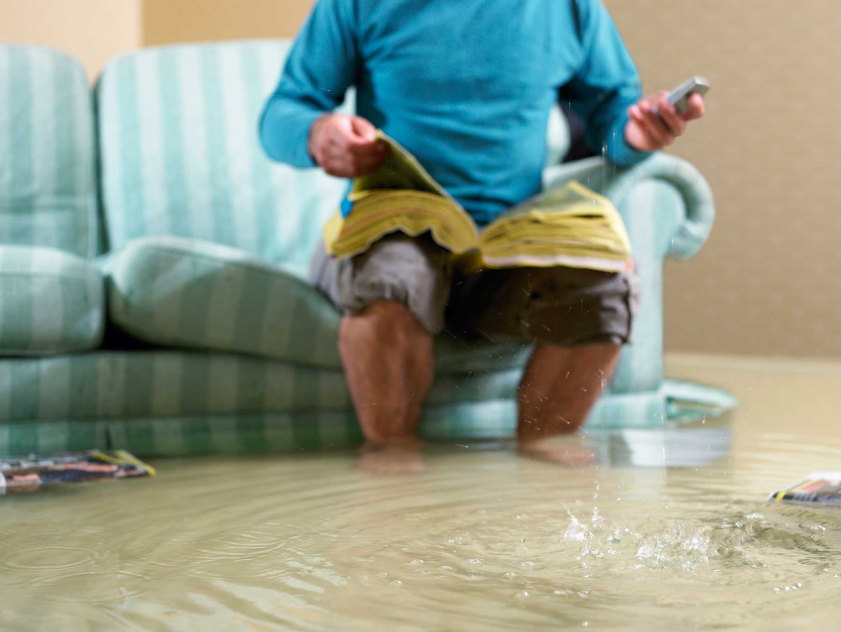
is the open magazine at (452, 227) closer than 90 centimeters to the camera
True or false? false
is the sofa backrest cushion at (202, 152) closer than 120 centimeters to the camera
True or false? false
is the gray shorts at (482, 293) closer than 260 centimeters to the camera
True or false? true
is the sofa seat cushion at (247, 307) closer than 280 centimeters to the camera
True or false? true
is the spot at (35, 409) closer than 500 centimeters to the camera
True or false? true
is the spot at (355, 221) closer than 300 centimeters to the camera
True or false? true
